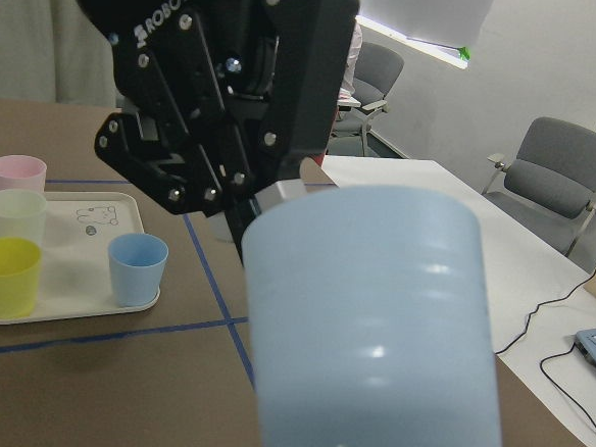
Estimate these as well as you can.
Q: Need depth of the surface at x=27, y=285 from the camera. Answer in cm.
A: The camera sees the surface at x=27, y=285 at a depth of 56.3 centimetres.
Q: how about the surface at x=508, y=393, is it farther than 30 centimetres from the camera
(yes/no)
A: yes
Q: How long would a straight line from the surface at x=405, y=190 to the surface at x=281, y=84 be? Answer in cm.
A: Straight-line distance, the surface at x=405, y=190 to the surface at x=281, y=84: 6.6 centimetres.
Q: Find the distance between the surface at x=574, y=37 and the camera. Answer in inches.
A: The range from the camera to the surface at x=574, y=37 is 99.6 inches.
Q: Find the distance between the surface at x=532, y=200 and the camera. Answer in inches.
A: The range from the camera to the surface at x=532, y=200 is 100.8 inches.
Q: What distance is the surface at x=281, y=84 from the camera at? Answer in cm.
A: The camera sees the surface at x=281, y=84 at a depth of 17.0 centimetres.
